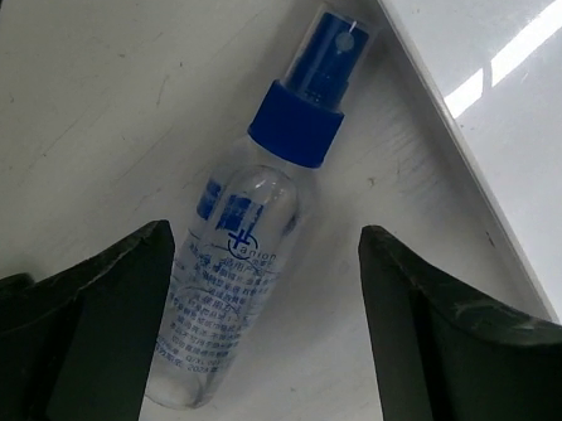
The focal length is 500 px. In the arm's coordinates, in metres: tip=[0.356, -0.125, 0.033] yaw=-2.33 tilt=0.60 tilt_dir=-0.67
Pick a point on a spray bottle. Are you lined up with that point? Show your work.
Spray bottle: pixel (238, 265)
Spot straight below the gripper: (263, 235)
Offset right in the image ~ -0.006 m
Offset up in the image ~ -0.003 m
Image right, in the arm's axes = (cos(yaw), sin(yaw)) = (cos(-2.33), sin(-2.33)) = (-0.688, -0.725)
Image up, in the arm's axes = (-sin(yaw), cos(yaw)) = (0.725, -0.688)
Move = offset right * image right + offset up * image up = -0.006 * (-0.688, -0.725) + (-0.003) * (0.725, -0.688) = (0.002, 0.006) m
Goal = tip + move = (0.356, -0.125) + (0.002, 0.006) = (0.358, -0.119) m
Distance to move = sqrt(0.002**2 + 0.006**2) = 0.006 m
Lined up (within 0.02 m)? 0.006 < 0.02, so yes
